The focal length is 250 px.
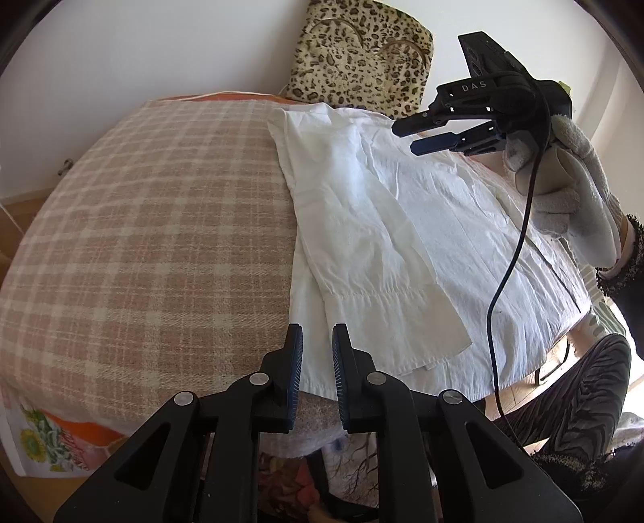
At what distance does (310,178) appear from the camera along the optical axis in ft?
0.78

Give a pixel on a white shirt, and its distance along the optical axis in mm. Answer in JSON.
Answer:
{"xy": [402, 225], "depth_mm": 234}

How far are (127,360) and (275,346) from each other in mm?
98

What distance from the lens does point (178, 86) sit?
1.514 ft

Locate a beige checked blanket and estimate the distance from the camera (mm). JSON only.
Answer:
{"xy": [153, 225], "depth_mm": 178}

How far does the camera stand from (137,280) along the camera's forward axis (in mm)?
145

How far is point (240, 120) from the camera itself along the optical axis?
1.156 ft

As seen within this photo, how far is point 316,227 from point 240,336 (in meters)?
0.10

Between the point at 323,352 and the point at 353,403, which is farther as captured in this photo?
the point at 323,352

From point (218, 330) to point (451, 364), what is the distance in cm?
16.9

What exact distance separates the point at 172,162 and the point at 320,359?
0.890 feet

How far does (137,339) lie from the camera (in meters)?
0.12

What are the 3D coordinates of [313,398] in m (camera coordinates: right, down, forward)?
(-0.002, 0.075, 0.129)

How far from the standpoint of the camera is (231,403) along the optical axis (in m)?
0.06

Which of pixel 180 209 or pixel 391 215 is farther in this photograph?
pixel 391 215

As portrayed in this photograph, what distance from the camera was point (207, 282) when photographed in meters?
0.16

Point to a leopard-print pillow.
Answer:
(362,56)

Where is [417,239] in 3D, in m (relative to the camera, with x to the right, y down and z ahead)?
(0.098, -0.028, 0.226)

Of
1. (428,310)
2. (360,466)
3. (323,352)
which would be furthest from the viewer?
(360,466)

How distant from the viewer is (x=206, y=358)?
0.13 m
